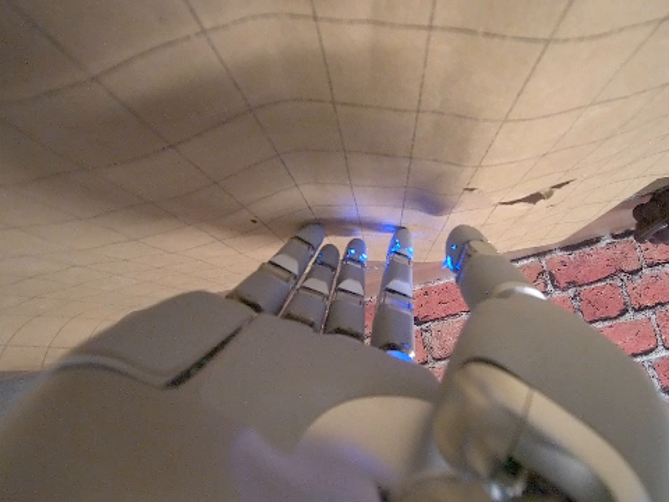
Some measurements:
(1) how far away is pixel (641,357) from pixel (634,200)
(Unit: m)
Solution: Roughly 0.361 metres.
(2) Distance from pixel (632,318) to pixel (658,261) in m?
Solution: Roughly 0.119 metres.
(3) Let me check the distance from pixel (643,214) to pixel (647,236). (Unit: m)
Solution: Roughly 0.026 metres.
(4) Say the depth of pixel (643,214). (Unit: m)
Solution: Roughly 0.306 metres.
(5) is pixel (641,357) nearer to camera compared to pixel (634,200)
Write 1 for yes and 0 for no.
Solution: 0
